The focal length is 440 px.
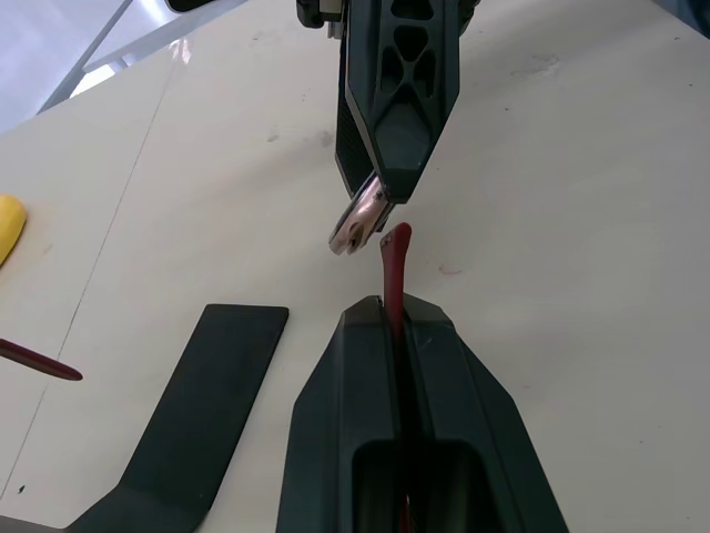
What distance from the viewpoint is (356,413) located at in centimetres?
6.2

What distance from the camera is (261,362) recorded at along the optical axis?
214 millimetres

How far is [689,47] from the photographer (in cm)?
22.6

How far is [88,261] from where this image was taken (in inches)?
14.00

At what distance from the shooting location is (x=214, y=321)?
242mm

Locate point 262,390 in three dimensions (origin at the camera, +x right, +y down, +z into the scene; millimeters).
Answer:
(-43, 59, 207)

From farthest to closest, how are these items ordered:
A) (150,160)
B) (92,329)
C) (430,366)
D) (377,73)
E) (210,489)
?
(150,160)
(92,329)
(210,489)
(377,73)
(430,366)

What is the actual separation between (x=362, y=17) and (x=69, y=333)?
305mm

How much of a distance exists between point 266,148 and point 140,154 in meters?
0.182

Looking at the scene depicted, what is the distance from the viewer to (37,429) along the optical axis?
0.852 feet

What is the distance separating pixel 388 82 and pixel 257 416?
0.158 meters

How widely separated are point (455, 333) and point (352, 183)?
81 millimetres

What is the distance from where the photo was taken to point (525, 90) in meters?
0.251

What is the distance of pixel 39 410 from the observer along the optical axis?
26.9 cm

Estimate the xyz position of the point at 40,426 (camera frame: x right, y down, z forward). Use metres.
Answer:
(-0.188, 0.097, 0.260)

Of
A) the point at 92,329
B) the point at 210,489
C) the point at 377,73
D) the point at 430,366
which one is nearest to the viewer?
the point at 430,366

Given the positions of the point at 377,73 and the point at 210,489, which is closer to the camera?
the point at 377,73

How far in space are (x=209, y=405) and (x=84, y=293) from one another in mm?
183

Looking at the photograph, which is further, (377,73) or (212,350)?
(212,350)

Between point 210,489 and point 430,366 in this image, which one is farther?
point 210,489

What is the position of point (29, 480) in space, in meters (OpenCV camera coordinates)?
(-0.177, 0.117, 0.237)

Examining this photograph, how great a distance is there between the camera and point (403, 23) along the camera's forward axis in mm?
103

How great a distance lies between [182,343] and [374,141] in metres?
0.190
